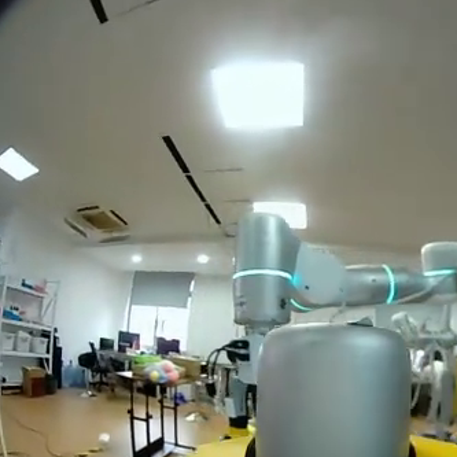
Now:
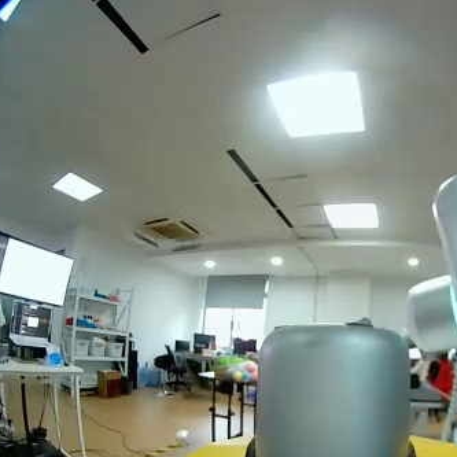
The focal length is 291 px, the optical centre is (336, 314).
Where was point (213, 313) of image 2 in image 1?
[138, 311]
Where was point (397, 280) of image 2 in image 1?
hidden
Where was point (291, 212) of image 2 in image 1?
[220, 207]
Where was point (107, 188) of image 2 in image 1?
[43, 169]
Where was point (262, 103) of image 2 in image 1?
[205, 89]
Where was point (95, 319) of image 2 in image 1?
[21, 311]
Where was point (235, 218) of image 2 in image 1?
[164, 211]
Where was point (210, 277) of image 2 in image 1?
[137, 273]
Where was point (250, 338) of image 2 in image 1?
[173, 338]
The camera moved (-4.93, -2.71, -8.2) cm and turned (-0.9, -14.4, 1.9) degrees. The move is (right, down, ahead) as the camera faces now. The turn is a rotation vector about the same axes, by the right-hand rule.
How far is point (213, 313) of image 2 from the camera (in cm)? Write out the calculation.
In image 1: (138, 311)
Lens distortion: too large to triangulate
Depth by eye ≈ 554.0 cm
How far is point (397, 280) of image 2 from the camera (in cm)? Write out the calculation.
In image 1: hidden, so can't triangulate
Depth by eye ≈ 505.2 cm
